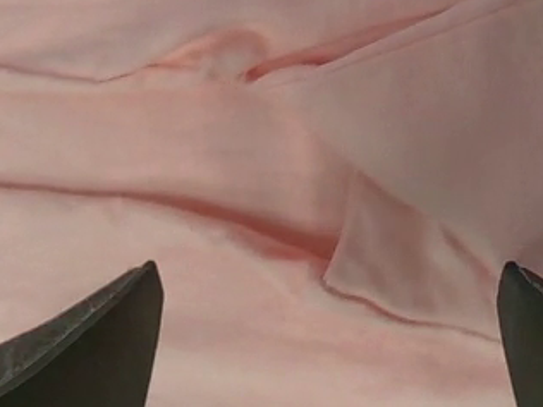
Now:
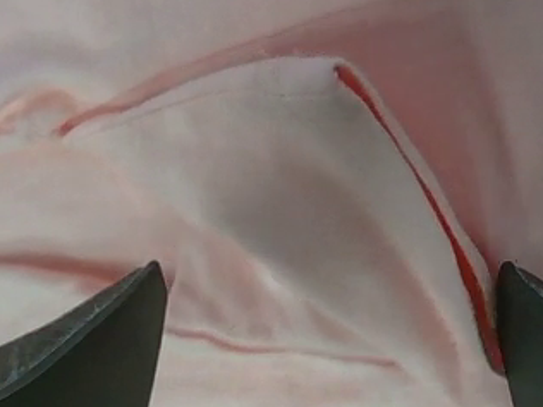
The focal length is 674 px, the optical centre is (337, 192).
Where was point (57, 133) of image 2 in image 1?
[244, 77]
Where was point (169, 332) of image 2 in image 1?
[315, 292]
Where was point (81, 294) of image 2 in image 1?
[227, 242]
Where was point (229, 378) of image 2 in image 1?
[368, 347]
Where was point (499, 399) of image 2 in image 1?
out of view
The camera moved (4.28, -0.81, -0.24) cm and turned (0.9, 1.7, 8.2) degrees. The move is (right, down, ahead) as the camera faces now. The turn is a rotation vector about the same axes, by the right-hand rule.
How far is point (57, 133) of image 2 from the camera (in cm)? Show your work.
Match in image 1: (244, 77)
Lens distortion: small
Without the rotation = (244, 77) rotated by (-0.9, -1.7, -8.2) degrees = (209, 103)
Parallax in x = 209 − 57 = 152 px
Pixels from centre = 209 − 337 = -128 px
Depth = (focal length × move right − pixels from centre × move ahead) / parallax = (674 × 4.28 − (-128) × (-0.24)) / 152 = (2884.72 − 30.72) / 152 = 2854 / 152 = 18.8 cm
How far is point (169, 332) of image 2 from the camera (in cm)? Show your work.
Match in image 1: (315, 292)
Lens distortion: small
Without the rotation = (315, 292) rotated by (-0.9, -1.7, -8.2) degrees = (310, 306)
Parallax in x = 310 − 169 = 141 px
Pixels from centre = 310 − 337 = -27 px
Depth = (focal length × move right − pixels from centre × move ahead) / parallax = (674 × 4.28 − (-27) × (-0.24)) / 141 = (2884.72 − 6.48) / 141 = 2878.24 / 141 = 20.4 cm
